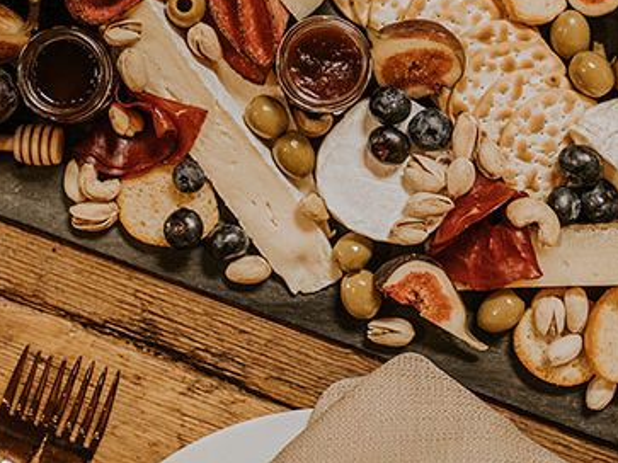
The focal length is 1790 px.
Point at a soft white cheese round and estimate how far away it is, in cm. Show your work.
Location: (358, 177)
Endpoints: (341, 118), (378, 240)
Apparent size = sqrt((378 - 341)^2 + (240 - 118)^2) = 127 px
True size: about 5.5 cm
Depth = focal length * true size / apparent size = 1790 * 5.5 / 127 = 77.5 cm
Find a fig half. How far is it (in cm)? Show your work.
Location: (428, 295)
Endpoints: (389, 262), (486, 346)
Apparent size = sqrt((486 - 389)^2 + (346 - 262)^2) = 128 px
True size: about 5.4 cm
Depth = focal length * true size / apparent size = 1790 * 5.4 / 128 = 75.5 cm
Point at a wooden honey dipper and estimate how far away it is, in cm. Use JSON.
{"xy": [14, 142], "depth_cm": 77.3}
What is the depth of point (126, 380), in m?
0.782
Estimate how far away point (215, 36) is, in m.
0.770
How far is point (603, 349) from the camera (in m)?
0.765
